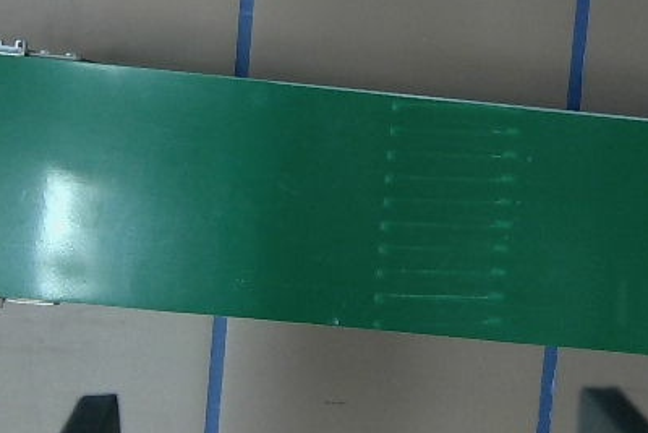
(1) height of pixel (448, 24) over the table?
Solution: roughly 0.0 centimeters
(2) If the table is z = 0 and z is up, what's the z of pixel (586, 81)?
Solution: roughly 0.0 centimeters
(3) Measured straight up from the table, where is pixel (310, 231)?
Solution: roughly 7.2 centimeters
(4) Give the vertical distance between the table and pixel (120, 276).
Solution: roughly 7.1 centimeters
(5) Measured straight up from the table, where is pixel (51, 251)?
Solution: roughly 7.1 centimeters
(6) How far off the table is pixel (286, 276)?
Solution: roughly 7.2 centimeters
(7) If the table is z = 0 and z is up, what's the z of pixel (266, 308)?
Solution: roughly 7.2 centimeters
